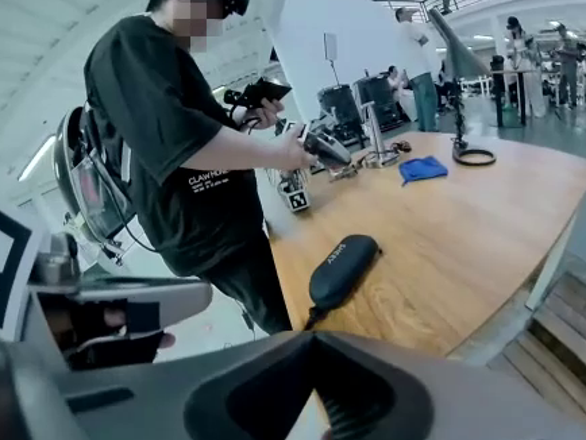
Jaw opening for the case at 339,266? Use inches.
3 inches
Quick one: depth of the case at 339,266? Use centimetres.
33 centimetres
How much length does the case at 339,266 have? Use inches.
7 inches
